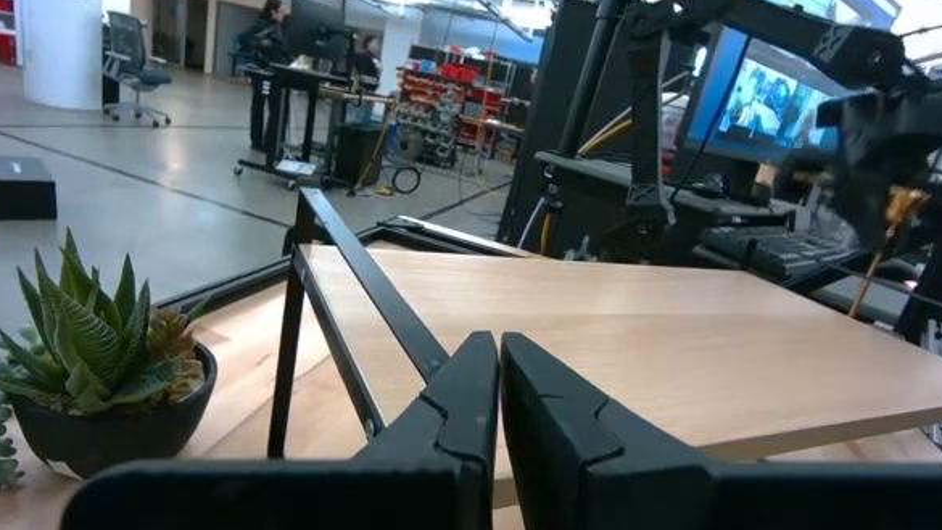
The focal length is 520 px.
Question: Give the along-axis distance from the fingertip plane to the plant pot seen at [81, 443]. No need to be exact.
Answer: Approx. 6 in.

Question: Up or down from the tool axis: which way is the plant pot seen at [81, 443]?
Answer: Down.

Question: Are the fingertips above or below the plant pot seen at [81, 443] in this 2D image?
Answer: Above.

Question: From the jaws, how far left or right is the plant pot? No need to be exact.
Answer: 9 in to the left.

